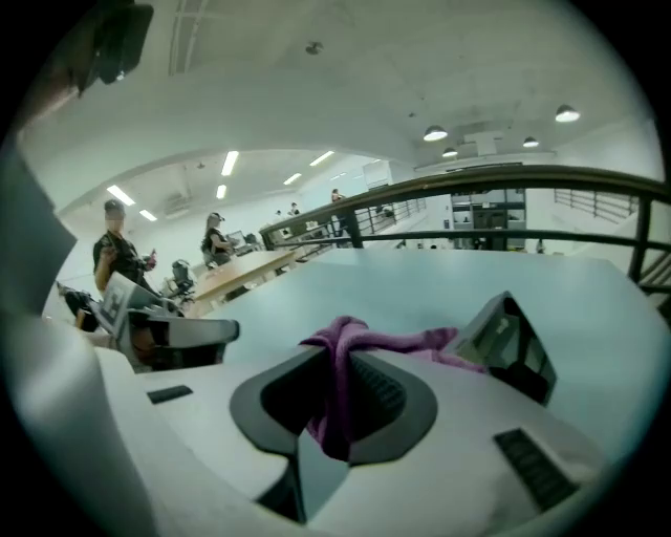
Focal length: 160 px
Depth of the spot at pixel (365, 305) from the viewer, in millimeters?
365 mm, roughly.
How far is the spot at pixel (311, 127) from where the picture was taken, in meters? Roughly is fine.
Somewhere near 2.18 m.
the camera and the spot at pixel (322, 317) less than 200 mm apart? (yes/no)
no
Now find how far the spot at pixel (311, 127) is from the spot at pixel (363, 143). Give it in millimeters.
My estimate is 1441 mm.
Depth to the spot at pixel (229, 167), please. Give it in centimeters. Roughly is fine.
About 316 cm from the camera.
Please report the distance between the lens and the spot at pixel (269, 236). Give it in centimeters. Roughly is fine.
About 197 cm from the camera.
